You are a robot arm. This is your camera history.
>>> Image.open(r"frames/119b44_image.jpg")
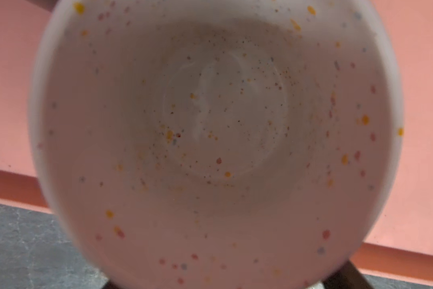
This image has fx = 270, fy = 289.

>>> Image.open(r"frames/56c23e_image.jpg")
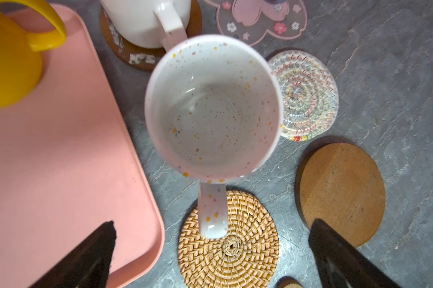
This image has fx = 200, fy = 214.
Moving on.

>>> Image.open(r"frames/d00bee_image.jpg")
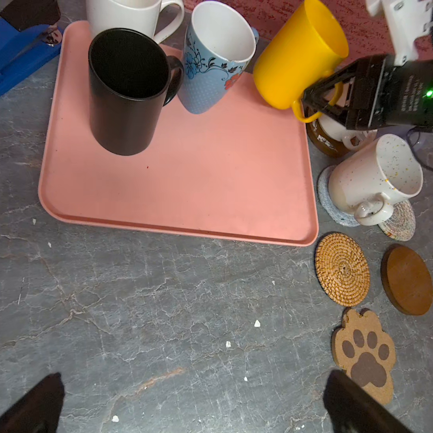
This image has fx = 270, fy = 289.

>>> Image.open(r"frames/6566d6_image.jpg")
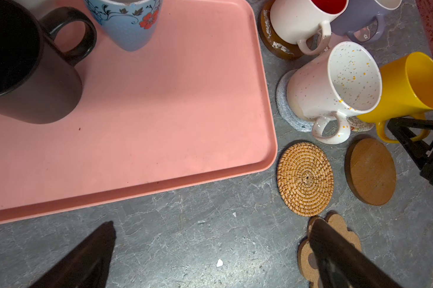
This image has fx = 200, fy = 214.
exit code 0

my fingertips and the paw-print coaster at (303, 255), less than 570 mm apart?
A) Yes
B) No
A) Yes
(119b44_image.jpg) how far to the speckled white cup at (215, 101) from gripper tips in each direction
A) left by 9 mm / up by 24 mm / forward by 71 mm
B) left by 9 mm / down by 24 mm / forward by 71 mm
A) left by 9 mm / up by 24 mm / forward by 71 mm
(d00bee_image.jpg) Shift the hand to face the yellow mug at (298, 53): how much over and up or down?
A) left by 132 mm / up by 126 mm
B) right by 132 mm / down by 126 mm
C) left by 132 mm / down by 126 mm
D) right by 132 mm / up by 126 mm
D) right by 132 mm / up by 126 mm
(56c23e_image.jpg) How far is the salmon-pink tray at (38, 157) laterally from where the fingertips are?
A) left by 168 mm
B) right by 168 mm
A) left by 168 mm
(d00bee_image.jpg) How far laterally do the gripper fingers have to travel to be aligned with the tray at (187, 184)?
left by 5 mm
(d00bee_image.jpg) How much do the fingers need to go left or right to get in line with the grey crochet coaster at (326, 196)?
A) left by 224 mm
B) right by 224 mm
B) right by 224 mm
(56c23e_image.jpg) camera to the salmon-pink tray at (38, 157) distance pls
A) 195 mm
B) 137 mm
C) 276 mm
A) 195 mm
